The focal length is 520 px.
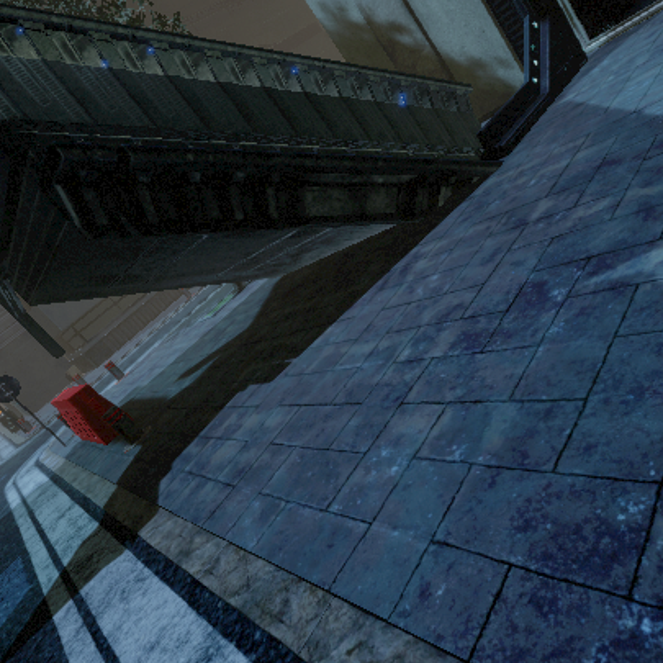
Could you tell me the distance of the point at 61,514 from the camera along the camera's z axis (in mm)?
6826

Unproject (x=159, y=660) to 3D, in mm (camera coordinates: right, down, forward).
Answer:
(-944, 1805, 2949)

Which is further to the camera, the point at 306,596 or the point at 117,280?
the point at 117,280

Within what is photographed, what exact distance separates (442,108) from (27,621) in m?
7.14

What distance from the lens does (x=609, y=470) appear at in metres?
1.96

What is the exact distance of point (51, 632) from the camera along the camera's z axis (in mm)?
4157

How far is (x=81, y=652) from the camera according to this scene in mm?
3601

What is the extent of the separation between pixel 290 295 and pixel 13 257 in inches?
148

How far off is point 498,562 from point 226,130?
442 centimetres

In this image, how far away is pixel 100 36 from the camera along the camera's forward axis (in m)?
4.29

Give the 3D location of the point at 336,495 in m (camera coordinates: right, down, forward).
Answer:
(0.03, 0.93, 3.01)

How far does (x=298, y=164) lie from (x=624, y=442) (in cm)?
366

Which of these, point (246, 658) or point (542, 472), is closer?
point (542, 472)

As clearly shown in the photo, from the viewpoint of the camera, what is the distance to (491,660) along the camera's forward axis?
5.57ft

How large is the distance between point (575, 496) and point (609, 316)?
1118 millimetres

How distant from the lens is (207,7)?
28.8m

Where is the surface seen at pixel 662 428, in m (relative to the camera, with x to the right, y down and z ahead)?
(1.24, 0.36, 1.96)

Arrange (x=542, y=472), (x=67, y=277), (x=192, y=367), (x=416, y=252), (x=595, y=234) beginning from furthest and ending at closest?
1. (x=192, y=367)
2. (x=67, y=277)
3. (x=416, y=252)
4. (x=595, y=234)
5. (x=542, y=472)

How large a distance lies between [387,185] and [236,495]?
374cm

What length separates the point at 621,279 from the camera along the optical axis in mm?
2867

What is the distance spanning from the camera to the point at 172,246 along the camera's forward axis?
600 centimetres

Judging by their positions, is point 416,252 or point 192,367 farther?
point 192,367

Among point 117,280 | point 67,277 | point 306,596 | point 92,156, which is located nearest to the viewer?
point 306,596
